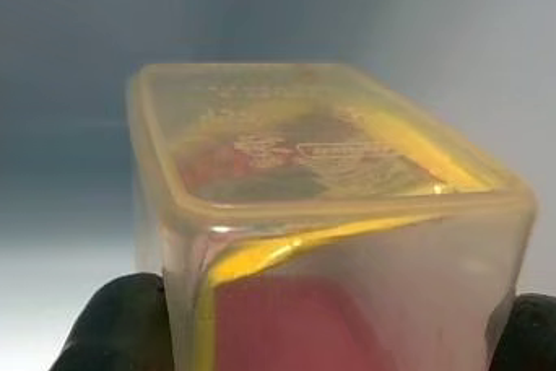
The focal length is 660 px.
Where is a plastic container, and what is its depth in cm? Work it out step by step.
Pixel: (335, 240)
Edges: (172, 327), (508, 306)
Span in pixels = sqrt((508 - 172)**2 + (327 - 306)**2) = 337 px
Real span ~ 4.5 cm
Distance from the camera = focal length * real span / span in pixels = 660 * 4.5 / 337 = 8.8 cm
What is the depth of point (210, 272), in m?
0.079
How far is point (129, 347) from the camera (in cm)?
7.7
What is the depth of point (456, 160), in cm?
10.3
